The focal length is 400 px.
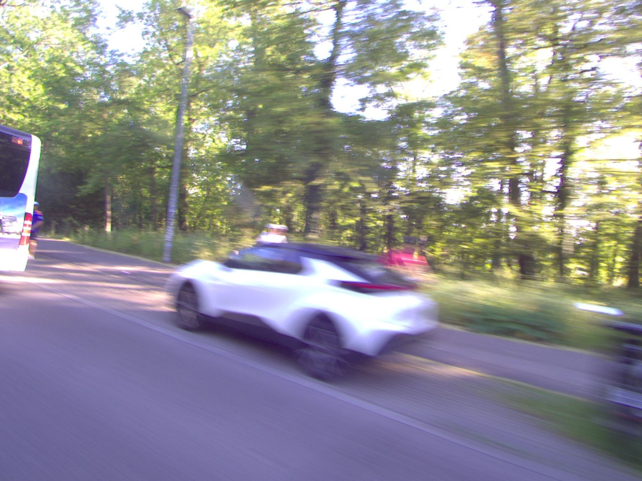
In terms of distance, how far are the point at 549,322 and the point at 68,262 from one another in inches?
543

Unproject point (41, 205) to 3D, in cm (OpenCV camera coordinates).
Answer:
(-484, -59, 707)

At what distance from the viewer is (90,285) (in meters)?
9.48

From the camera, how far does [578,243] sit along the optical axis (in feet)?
80.4

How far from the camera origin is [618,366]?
365 cm

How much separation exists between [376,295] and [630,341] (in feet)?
9.27

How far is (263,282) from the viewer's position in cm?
540

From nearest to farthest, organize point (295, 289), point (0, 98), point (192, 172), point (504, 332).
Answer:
1. point (295, 289)
2. point (504, 332)
3. point (192, 172)
4. point (0, 98)

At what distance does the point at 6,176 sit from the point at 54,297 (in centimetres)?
264

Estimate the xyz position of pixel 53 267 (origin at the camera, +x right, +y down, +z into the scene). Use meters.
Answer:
(-7.80, 0.77, 11.85)

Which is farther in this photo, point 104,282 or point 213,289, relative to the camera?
point 104,282

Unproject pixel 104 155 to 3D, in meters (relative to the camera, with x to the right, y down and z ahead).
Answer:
(-9.39, -3.54, 17.71)

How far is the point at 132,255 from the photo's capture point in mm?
16174

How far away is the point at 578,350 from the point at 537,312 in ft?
3.14

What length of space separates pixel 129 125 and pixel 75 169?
23.5 feet

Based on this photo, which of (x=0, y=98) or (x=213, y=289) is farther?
(x=0, y=98)

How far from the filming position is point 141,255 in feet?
52.6

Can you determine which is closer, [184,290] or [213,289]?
[213,289]

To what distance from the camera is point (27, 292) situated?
315 inches

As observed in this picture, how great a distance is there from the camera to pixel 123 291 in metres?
9.11

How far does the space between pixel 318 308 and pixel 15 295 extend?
6.36m

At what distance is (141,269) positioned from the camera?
12.9 meters

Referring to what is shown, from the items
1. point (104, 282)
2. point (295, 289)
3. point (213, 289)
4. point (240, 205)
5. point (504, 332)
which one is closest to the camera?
point (295, 289)
